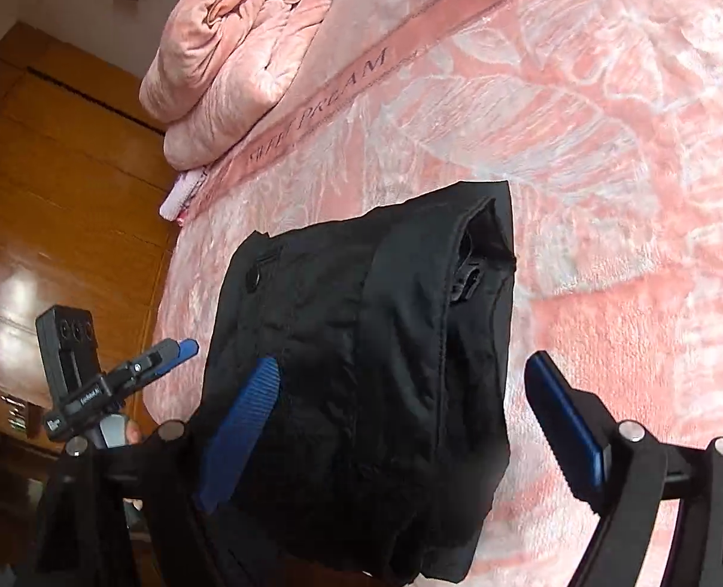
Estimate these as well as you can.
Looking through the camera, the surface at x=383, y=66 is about 39 cm away.
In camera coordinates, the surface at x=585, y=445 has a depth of 7 cm.
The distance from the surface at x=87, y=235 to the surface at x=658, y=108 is 249 cm.
